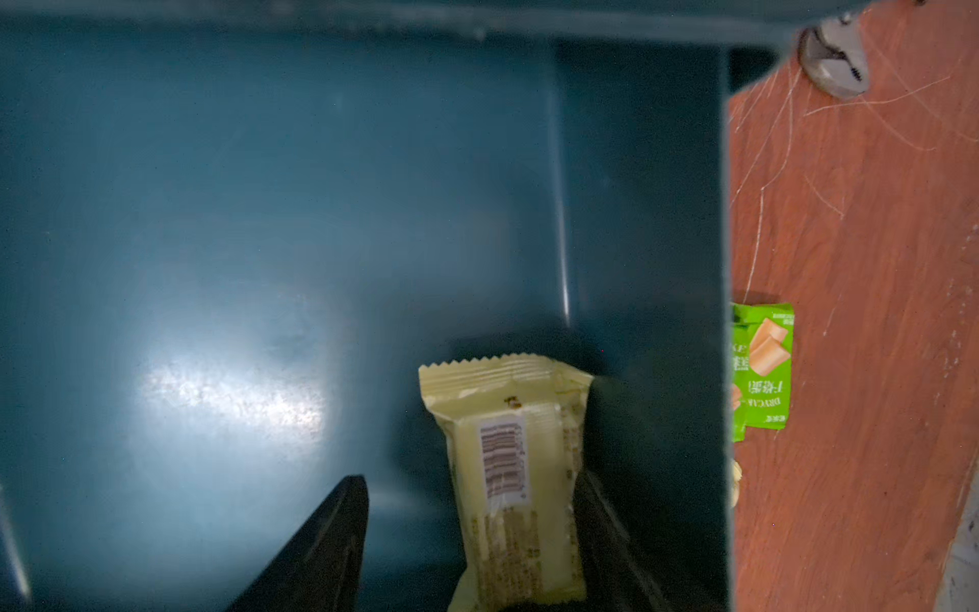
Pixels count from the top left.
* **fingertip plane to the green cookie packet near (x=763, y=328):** 11.8 centimeters
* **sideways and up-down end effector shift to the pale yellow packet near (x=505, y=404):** right 0.8 centimeters / up 1.7 centimeters
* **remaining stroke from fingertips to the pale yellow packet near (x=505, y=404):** 1.6 centimeters
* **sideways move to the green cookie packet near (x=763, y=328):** right 17.2 centimeters
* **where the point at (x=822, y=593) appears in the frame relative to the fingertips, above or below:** below
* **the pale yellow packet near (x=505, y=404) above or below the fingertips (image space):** above
